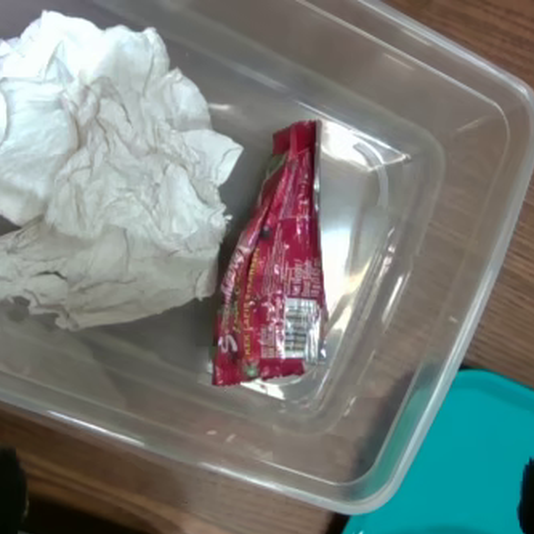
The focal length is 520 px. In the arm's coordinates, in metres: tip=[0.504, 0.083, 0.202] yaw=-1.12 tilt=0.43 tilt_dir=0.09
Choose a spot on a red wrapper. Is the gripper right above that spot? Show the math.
Red wrapper: pixel (273, 258)
Where the gripper would land: (217, 340)
Gap right in the picture ≈ 0.029 m
Gap up in the picture ≈ 0.041 m
Picture right, in the arm's axes = (cos(yaw), sin(yaw)) = (cos(-1.12), sin(-1.12)) = (0.436, -0.900)
Picture up, in the arm's axes = (-sin(yaw), cos(yaw)) = (0.900, 0.436)
Move = gap right · picture right + gap up · picture up = 0.029 · (0.436, -0.900) + 0.041 · (0.900, 0.436) = (0.050, -0.008) m
Goal = tip + move = (0.504, 0.083) + (0.050, -0.008) = (0.554, 0.075) m
Distance to move = √(0.050² + (-0.008)²) = 0.051 m
Lined up (within 0.02 m)? 0.051 ≥ 0.02, so no
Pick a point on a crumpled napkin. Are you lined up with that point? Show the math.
Crumpled napkin: pixel (89, 161)
Where the gripper would land: (217, 340)
Gap right in the picture ≈ -0.061 m
Gap up in the picture ≈ 0.085 m
Picture right, in the arm's axes = (cos(yaw), sin(yaw)) = (cos(-1.12), sin(-1.12)) = (0.436, -0.900)
Picture up, in the arm's axes = (-sin(yaw), cos(yaw)) = (0.900, 0.436)
Move = gap right · picture right + gap up · picture up = -0.061 · (0.436, -0.900) + 0.085 · (0.900, 0.436) = (0.050, 0.092) m
Goal = tip + move = (0.504, 0.083) + (0.050, 0.092) = (0.554, 0.175) m
Distance to move = √(0.050² + 0.092²) = 0.105 m
Lined up (within 0.02 m)? 0.105 ≥ 0.02, so no
